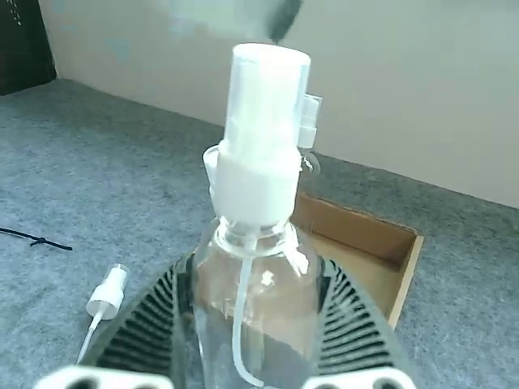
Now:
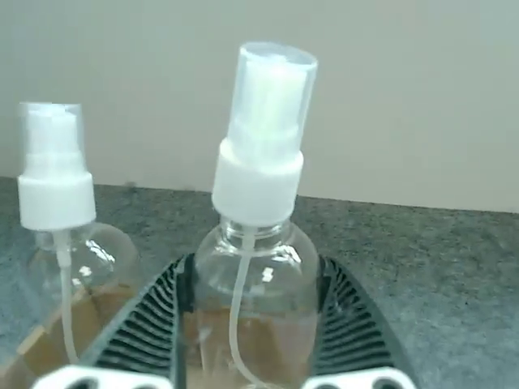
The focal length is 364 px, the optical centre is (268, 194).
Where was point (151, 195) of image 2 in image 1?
hidden
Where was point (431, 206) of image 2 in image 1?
[475, 196]
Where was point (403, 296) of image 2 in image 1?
[440, 236]
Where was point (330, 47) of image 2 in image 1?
[433, 78]
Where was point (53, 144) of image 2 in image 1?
[310, 112]
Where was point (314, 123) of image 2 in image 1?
[409, 124]
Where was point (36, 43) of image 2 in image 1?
[242, 37]
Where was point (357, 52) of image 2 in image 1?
[450, 85]
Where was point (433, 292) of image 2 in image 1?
[459, 239]
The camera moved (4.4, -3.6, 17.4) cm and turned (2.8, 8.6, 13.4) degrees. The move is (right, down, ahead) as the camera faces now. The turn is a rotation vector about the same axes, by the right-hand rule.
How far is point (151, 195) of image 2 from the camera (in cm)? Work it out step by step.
Match in image 1: hidden, so can't triangulate
Estimated depth ≈ 34.5 cm
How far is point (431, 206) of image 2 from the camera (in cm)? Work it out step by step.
Match in image 1: (475, 196)
Lens distortion: small
With the camera's turn undone = (475, 196) rotated by (-2.8, -8.6, -13.4) degrees = (405, 174)
Disparity in y = 174 − 206 = -32 px
Pixels from centre = 174 − 194 = -20 px
Depth = (focal length × move down − pixels from centre × move ahead) ÷ disparity = (364 × (-3.6) − (-20) × 17.4) ÷ (-32) = (-1310.4 − (-348)) ÷ (-32) = -962.4 ÷ (-32) = 30.1 cm
